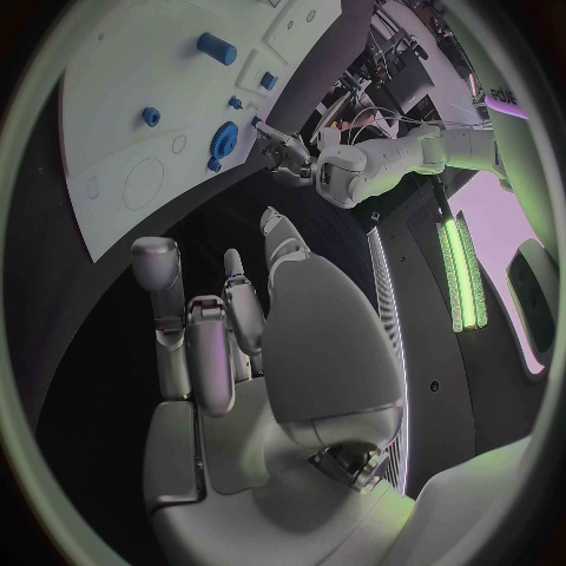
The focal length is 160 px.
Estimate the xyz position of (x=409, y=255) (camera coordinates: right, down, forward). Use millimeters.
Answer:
(1545, -260, 1489)

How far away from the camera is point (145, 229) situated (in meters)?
0.202

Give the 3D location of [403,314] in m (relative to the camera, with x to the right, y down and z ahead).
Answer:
(1.206, 0.242, 1.242)

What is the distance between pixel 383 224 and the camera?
219.0 cm

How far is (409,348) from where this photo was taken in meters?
1.032

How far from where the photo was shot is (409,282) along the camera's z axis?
1.340 m

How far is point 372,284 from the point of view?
1727 mm

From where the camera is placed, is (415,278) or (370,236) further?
(370,236)

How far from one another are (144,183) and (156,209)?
58 mm

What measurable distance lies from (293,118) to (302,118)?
116 mm

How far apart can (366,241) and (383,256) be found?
1.482ft

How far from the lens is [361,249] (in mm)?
1964

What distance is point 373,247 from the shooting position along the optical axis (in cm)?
214.3

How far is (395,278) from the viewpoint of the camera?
153.8cm

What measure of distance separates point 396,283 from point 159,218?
6.538 ft

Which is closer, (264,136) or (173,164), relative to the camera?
(173,164)

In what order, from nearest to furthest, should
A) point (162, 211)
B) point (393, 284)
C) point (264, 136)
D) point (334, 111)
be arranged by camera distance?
point (162, 211), point (264, 136), point (334, 111), point (393, 284)

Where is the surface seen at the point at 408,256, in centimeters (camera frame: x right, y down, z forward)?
(153.0, -24.9, 149.7)

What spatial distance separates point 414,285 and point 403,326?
375 mm

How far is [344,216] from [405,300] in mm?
1231

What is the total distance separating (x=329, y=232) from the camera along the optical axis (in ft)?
5.038

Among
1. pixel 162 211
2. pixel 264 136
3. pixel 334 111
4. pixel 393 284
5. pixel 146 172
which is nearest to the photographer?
pixel 146 172

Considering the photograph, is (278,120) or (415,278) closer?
(278,120)
